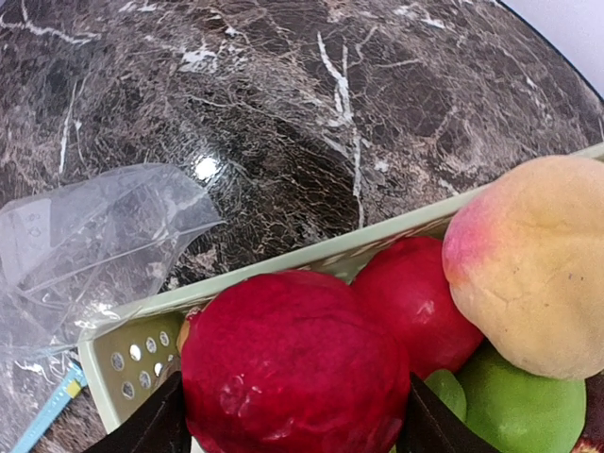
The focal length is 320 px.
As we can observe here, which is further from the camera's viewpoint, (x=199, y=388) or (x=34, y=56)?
(x=34, y=56)

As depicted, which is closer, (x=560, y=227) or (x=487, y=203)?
(x=560, y=227)

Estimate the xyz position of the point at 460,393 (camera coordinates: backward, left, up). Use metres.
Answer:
(-0.101, -0.064, -0.064)

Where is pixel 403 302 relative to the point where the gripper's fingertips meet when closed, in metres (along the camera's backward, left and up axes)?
(-0.029, -0.044, 0.022)

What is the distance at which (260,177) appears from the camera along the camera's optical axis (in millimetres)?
203

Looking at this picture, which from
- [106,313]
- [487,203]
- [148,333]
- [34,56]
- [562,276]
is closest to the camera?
[562,276]

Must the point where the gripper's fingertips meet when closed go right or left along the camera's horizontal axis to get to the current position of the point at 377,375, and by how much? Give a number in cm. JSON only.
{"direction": "right", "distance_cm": 2.0}

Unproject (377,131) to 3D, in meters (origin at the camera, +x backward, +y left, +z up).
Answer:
(-0.203, -0.056, 0.063)

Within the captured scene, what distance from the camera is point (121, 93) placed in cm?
21.7

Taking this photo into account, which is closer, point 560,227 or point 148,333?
point 560,227

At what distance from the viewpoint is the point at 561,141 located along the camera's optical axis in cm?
19.6

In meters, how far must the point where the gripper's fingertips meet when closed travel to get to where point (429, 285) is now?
0.067

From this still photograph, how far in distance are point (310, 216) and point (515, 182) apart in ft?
0.427

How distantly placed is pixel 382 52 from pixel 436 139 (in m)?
0.077

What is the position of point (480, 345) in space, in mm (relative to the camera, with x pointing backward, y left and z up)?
(-119, -83, -52)

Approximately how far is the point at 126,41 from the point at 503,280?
306mm

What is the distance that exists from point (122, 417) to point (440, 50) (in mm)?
307

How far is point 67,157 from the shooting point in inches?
8.41

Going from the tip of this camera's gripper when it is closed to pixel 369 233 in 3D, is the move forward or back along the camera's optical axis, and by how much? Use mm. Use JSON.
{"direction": "forward", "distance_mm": 19}

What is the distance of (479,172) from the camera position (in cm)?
19.7

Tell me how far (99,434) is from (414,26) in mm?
410

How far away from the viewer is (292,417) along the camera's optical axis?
0.211 feet

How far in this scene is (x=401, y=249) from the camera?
13.7 centimetres

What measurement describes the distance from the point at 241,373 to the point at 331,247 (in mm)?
57

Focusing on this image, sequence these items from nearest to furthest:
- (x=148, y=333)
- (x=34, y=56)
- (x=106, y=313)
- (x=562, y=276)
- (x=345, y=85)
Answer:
(x=562, y=276)
(x=106, y=313)
(x=148, y=333)
(x=345, y=85)
(x=34, y=56)

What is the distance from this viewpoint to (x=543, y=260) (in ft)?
0.217

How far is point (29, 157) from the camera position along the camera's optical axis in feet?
0.711
